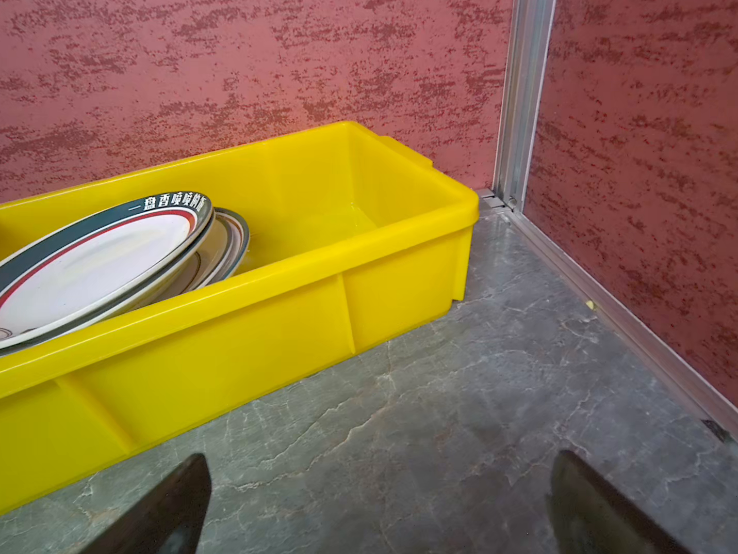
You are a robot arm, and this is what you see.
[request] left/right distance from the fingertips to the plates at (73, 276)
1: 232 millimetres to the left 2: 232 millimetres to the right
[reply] 1
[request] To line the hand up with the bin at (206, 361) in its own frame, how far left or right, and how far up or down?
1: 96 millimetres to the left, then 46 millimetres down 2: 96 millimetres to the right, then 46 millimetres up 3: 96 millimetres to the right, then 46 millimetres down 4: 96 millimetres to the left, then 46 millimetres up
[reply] 1
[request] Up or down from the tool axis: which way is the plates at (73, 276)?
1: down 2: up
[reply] 1
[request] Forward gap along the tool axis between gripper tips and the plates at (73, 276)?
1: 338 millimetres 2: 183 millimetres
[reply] 2
